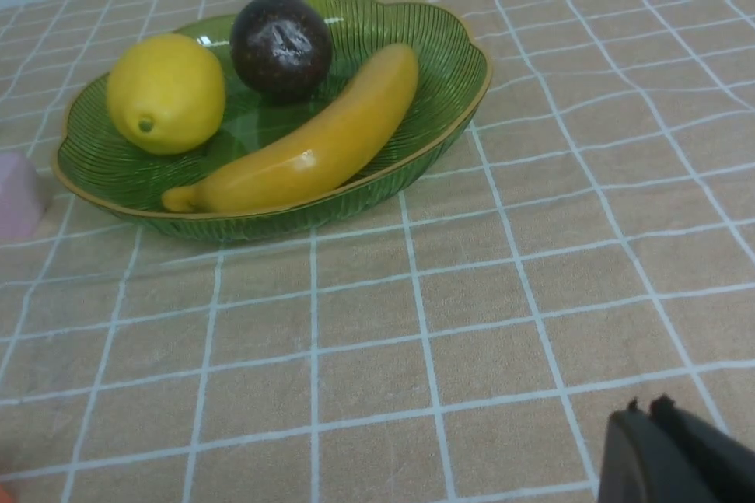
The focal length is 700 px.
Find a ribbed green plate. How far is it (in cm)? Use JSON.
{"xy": [119, 177], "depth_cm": 40.9}
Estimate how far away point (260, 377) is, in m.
0.300
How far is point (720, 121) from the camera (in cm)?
37.9
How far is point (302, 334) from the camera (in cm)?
31.4
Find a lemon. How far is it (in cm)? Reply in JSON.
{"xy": [167, 75], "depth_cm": 38.9}
